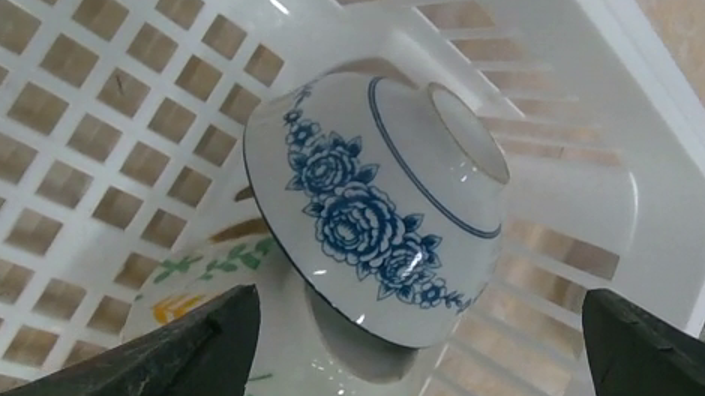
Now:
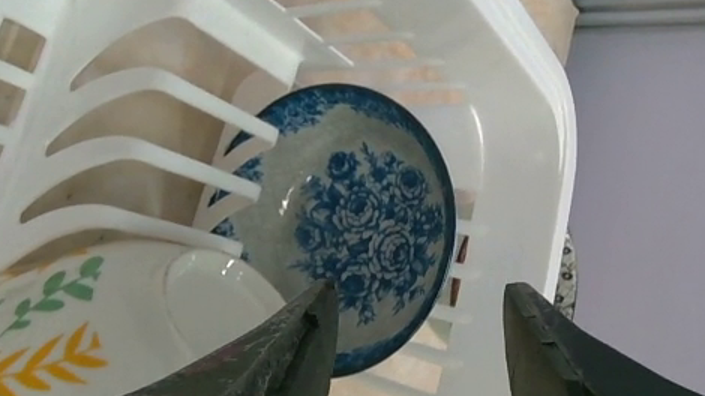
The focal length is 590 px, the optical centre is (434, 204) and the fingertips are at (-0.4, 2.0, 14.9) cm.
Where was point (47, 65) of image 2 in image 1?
[280, 81]
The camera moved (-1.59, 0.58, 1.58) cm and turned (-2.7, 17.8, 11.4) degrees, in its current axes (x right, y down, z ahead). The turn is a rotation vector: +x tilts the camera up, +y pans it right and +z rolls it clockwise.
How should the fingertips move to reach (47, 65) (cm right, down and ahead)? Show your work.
Match in image 1: (280, 81)
Lens distortion: too large to triangulate
Depth by eye ≈ 19.5 cm
Right of the camera ≈ -13.0 cm
Down from the camera ≈ -4.7 cm
From the fingertips = (right, down, depth) − fingertips = (-13.0, -4.7, 19.5) − (-0.4, 2.0, 14.9) = (-12.6, -6.7, 4.6) cm
Is that point where the fingertips would close? no
